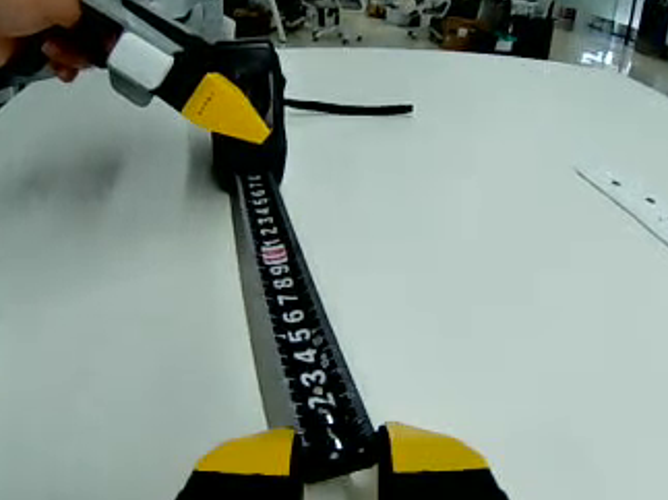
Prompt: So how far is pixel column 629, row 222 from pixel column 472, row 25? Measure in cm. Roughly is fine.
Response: 469

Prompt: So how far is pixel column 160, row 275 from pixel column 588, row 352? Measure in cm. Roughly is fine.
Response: 21

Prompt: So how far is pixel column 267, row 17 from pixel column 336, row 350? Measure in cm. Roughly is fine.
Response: 485

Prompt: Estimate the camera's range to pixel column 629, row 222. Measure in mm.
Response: 262

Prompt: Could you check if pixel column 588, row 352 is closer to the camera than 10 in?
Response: yes

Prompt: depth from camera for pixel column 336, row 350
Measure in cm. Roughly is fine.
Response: 15

